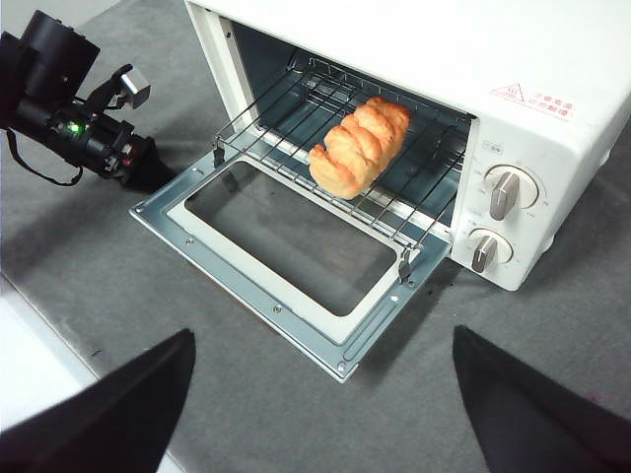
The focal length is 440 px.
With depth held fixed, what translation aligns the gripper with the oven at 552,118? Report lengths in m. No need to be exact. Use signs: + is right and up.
(0.13, 0.04)
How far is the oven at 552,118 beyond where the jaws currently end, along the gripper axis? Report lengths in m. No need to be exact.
0.17
